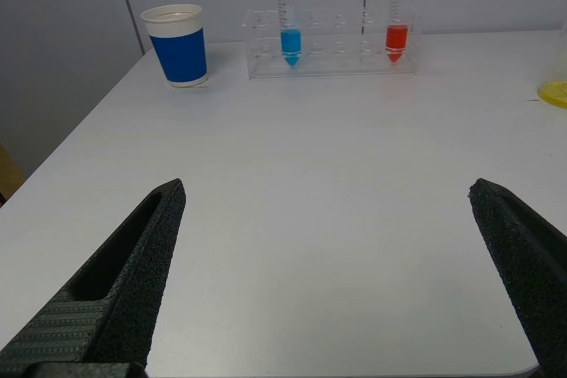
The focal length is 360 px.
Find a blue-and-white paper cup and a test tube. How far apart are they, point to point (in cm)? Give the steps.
Blue-and-white paper cup: at (173, 21), depth: about 45.6 cm
Test tube: at (291, 38), depth: about 50.6 cm
Offset across the image: about 14.8 cm
Depth offset = 50.6 - 45.6 = 5.0 cm
Straight-line distance = sqrt(offset across the image^2 + depth offset^2) = sqrt(14.8^2 + 5.0^2) = 15.6 cm
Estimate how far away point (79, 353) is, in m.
0.064
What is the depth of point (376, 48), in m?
0.527
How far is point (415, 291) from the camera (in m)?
0.249
